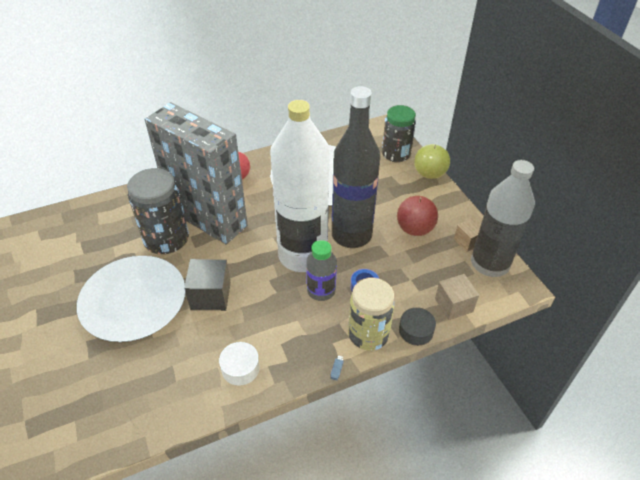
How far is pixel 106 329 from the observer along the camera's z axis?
0.912 m

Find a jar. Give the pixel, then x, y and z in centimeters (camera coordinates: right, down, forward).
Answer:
(371, 314), at (7.3, 10.6, 82.9)

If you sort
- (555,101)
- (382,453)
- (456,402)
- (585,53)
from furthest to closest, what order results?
(456,402) → (382,453) → (555,101) → (585,53)

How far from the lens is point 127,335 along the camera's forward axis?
90.1cm

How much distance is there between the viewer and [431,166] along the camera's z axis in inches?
44.32

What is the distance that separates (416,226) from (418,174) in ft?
0.637

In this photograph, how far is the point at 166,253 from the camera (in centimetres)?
102.4

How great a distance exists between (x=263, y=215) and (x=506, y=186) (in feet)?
1.467

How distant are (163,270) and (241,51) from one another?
79.37 inches

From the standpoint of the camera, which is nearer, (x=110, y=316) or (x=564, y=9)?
(x=110, y=316)

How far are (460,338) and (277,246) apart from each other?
35.4 cm

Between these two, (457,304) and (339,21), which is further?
(339,21)

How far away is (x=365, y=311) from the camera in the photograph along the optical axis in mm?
828

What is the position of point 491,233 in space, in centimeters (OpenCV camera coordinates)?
(27.6, -1.0, 93.5)

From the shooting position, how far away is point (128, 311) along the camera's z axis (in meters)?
0.945

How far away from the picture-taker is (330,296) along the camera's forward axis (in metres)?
0.965

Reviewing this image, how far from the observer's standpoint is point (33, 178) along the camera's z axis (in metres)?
2.155

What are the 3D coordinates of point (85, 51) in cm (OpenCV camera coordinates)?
(-111.4, -89.6, 276.0)
